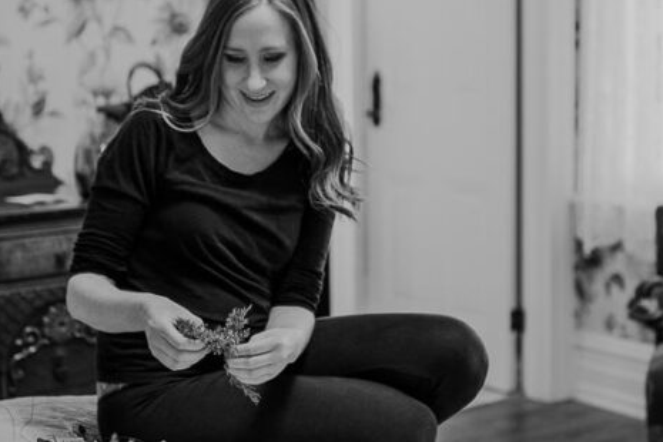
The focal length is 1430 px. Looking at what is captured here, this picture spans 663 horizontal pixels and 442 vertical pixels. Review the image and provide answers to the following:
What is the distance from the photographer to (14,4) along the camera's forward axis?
393cm

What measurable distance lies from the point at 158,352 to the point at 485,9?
9.55 ft

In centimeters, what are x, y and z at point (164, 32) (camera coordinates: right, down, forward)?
(-49, -56, 422)

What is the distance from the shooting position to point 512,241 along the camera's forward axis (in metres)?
4.81

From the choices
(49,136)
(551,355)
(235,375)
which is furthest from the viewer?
(551,355)

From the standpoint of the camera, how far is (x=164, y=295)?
236 cm

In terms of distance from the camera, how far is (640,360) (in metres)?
4.61

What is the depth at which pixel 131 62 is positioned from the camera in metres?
4.17

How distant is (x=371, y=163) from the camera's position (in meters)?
5.29

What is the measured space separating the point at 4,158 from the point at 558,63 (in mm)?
1820

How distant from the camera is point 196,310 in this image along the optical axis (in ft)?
7.68

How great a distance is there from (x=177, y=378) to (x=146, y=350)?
7 cm

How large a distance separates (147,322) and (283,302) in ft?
1.11

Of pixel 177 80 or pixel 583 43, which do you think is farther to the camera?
pixel 583 43

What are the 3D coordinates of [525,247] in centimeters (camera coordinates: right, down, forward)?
(64, 9, 480)

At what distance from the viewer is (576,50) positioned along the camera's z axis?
469 cm

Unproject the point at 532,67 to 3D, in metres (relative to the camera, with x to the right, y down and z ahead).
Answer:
(0.65, -0.50, 4.71)

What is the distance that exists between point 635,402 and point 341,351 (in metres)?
2.40

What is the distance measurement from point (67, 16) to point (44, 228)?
0.75 m

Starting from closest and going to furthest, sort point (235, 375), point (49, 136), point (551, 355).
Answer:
1. point (235, 375)
2. point (49, 136)
3. point (551, 355)

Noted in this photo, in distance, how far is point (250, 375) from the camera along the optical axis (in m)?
2.16

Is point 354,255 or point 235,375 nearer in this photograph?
point 235,375

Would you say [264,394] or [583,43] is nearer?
[264,394]
